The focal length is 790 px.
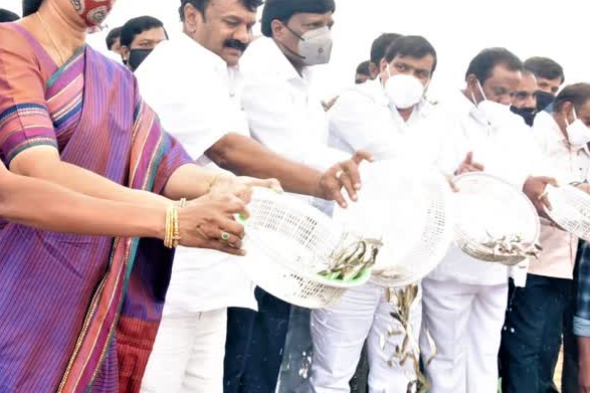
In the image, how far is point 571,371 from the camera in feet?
15.5

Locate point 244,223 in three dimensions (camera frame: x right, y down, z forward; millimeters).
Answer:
(-110, 59, 1711)

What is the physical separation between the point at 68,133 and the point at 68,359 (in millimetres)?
501

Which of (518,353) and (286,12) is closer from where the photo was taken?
(286,12)

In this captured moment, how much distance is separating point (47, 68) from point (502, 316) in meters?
2.99

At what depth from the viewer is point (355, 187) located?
2759mm

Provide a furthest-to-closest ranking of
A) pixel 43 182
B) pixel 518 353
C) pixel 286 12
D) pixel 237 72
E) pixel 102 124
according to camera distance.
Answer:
pixel 518 353, pixel 286 12, pixel 237 72, pixel 102 124, pixel 43 182

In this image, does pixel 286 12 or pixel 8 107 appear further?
pixel 286 12

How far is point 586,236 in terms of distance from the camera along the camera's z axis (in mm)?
3490

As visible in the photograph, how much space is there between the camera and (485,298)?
403 cm

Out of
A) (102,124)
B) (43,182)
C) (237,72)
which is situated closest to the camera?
(43,182)

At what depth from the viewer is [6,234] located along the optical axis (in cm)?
171

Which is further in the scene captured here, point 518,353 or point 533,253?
point 518,353

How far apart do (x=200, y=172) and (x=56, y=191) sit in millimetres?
524

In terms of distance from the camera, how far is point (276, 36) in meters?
3.50

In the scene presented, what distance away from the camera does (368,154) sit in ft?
9.06

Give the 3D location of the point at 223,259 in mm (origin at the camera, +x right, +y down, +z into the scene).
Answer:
(-236, 209, 2596)

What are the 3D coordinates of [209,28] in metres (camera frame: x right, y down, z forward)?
(-0.30, -0.59, 2.74)

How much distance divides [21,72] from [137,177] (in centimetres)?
36

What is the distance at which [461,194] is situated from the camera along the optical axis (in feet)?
11.2

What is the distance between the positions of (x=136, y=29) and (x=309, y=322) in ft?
5.85

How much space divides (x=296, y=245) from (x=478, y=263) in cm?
197

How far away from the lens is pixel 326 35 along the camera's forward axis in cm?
343
